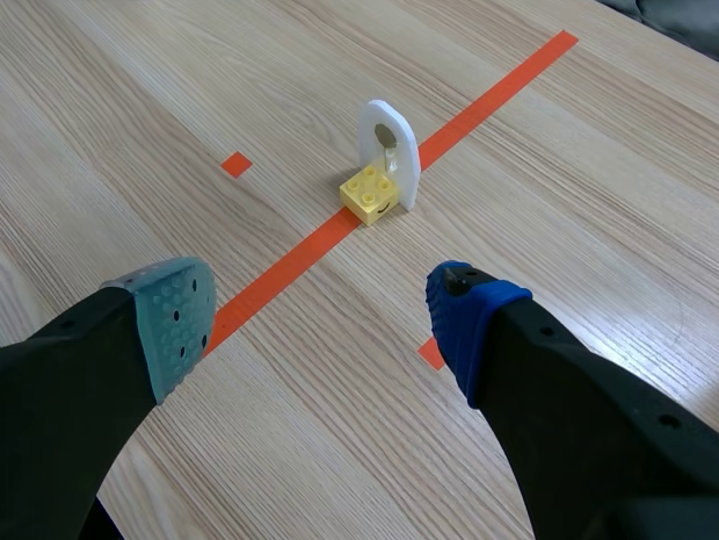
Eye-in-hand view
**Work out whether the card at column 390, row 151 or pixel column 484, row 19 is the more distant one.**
pixel column 484, row 19

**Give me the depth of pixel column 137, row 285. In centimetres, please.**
10.8 centimetres

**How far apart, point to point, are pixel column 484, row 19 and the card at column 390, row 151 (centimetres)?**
23.8 centimetres

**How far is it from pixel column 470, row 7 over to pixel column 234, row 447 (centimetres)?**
45.6 centimetres

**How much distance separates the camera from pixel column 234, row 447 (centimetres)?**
27.8 centimetres

